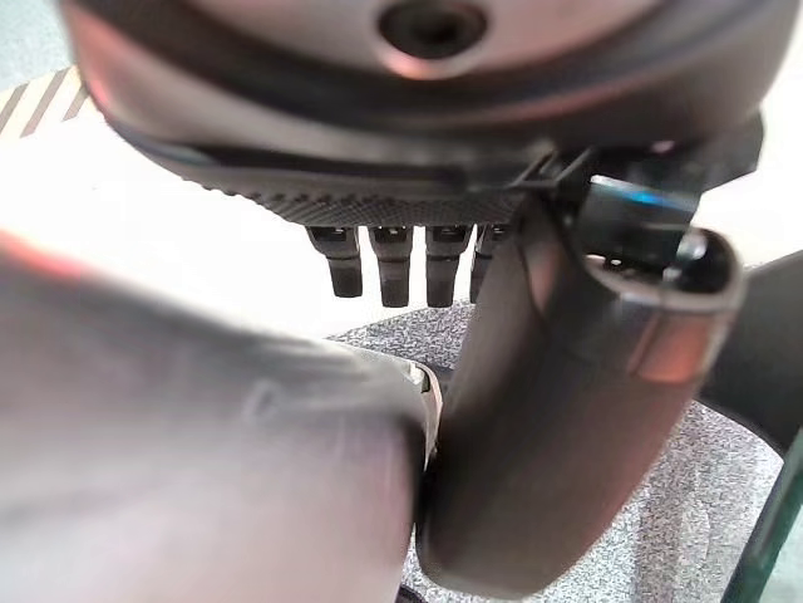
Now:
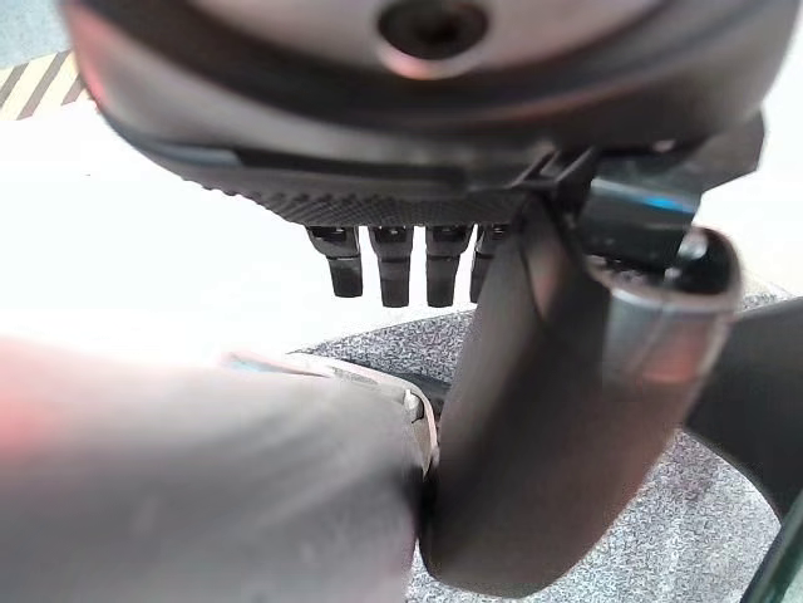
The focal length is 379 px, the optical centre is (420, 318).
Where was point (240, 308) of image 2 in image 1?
[246, 306]
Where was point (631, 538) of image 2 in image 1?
[647, 513]
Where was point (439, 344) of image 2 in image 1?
[443, 331]
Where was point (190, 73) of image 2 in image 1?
on the gripper
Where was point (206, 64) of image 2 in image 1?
on the gripper
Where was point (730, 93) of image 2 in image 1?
on the gripper
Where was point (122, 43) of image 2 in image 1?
on the gripper
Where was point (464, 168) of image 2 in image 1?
on the gripper
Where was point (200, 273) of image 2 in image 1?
[205, 274]
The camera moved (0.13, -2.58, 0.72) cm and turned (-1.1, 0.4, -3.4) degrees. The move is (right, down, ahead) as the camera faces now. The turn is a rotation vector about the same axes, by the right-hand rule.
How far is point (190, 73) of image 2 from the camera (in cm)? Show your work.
Same point in image 1: it moves with the camera, so can't triangulate
Depth by eye ≈ 4.8 cm
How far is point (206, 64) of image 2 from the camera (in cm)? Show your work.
Same point in image 1: it moves with the camera, so can't triangulate
Depth by eye ≈ 4.8 cm
